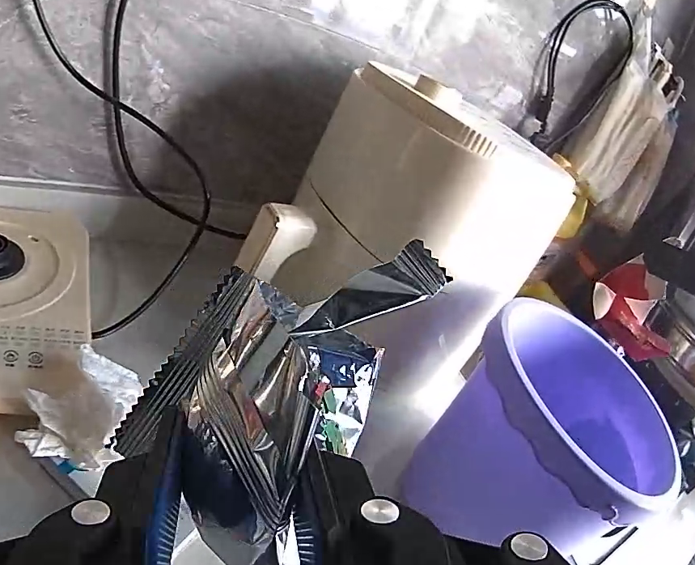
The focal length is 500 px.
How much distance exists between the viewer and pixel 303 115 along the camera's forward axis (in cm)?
50.5

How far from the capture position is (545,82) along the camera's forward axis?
24.74 inches

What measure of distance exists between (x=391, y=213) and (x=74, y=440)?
0.27 metres

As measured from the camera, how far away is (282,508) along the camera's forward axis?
93 mm

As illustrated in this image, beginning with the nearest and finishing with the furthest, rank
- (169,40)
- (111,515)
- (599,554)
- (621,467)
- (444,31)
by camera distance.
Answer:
(111,515)
(621,467)
(169,40)
(599,554)
(444,31)

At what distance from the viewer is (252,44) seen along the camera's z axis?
428 mm

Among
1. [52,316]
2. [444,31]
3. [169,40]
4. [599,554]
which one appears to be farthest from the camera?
[444,31]

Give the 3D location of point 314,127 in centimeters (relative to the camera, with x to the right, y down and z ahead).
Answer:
(-3.1, -16.7, 52.0)

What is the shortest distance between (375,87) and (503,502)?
31.7 centimetres

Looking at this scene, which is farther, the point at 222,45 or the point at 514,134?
the point at 514,134

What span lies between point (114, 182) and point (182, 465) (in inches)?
16.61

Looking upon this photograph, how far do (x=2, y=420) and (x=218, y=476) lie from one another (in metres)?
0.26

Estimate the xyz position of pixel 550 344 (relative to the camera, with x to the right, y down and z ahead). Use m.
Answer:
(0.178, 0.051, 0.405)

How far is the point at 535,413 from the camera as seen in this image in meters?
0.26

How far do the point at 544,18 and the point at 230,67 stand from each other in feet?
1.39

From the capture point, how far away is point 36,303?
0.32m

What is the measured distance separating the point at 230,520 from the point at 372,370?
0.206ft

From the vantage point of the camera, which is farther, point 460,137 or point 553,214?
point 553,214

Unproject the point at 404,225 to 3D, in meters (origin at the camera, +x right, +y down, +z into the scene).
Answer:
(0.043, -0.042, 0.366)

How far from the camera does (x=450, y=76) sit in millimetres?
557

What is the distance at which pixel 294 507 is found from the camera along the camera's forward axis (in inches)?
3.72

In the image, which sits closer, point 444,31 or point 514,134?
point 514,134

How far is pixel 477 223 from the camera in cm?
36.2
